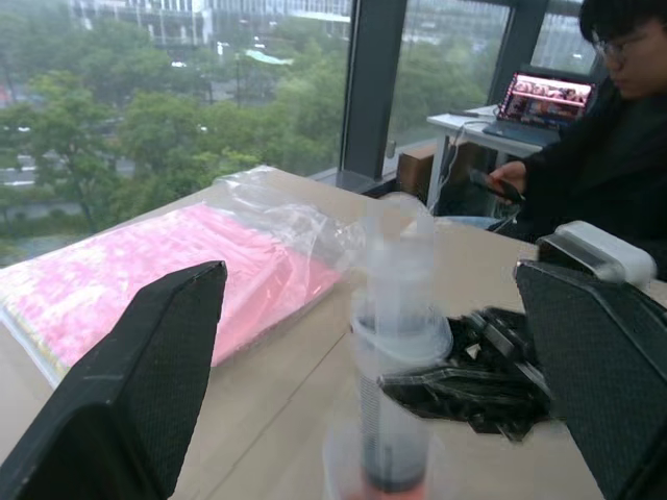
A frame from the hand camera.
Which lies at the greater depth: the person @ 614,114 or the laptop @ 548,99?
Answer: laptop
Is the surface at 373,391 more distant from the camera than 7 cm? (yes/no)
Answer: yes
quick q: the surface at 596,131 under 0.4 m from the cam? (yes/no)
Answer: no
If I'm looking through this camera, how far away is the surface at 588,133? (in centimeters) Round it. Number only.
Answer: 91
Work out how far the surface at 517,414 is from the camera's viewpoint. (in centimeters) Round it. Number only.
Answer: 17
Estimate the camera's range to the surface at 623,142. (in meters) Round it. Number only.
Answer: 0.86
